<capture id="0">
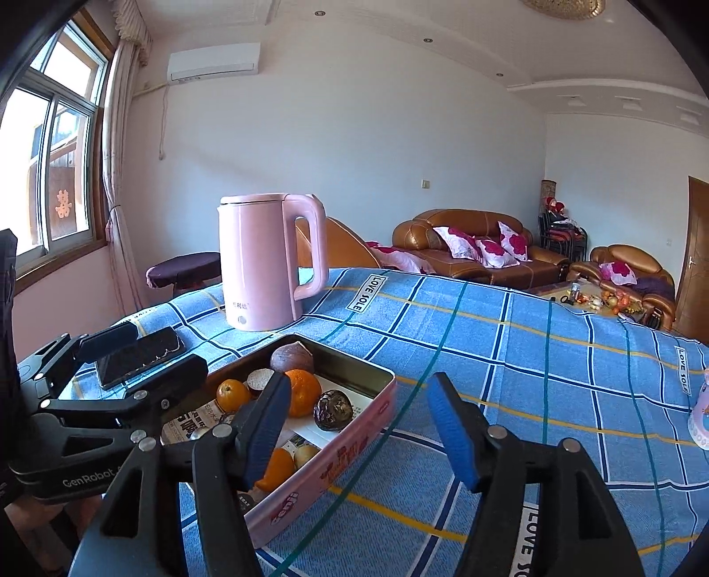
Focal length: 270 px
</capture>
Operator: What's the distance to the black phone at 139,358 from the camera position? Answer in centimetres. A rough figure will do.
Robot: 30 centimetres.
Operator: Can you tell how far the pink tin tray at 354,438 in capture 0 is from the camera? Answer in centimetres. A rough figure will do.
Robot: 19 centimetres.
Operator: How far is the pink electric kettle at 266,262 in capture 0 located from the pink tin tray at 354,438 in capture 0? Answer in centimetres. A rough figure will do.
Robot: 29 centimetres.
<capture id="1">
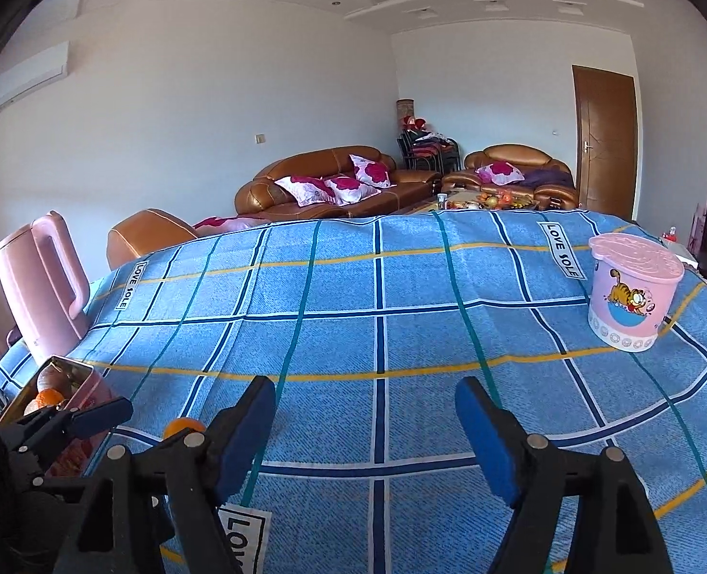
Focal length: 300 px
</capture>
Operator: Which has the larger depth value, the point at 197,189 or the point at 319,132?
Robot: The point at 319,132.
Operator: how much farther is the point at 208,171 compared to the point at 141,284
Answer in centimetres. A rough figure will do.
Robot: 179 centimetres.
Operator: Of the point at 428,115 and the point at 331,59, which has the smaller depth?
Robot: The point at 331,59.
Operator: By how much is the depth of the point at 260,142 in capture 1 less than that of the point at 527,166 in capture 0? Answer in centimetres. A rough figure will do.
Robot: 61 centimetres.
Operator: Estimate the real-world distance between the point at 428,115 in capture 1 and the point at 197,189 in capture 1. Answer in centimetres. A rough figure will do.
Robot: 327 centimetres.
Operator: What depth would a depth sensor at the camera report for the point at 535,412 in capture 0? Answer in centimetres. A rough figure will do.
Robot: 23 centimetres.
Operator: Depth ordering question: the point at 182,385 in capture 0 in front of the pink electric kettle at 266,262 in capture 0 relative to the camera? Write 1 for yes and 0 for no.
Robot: 1
